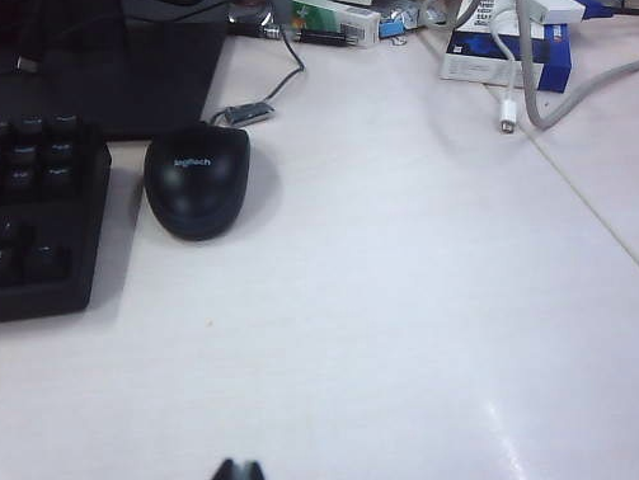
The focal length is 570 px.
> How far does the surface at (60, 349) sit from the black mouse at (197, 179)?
11.2 centimetres.
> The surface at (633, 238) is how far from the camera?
32.5 centimetres.
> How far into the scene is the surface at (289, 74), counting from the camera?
50.0 centimetres.
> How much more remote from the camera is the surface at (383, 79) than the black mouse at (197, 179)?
17.5 centimetres.
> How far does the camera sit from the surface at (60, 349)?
26.0 centimetres.
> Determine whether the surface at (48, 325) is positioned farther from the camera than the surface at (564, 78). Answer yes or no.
No.
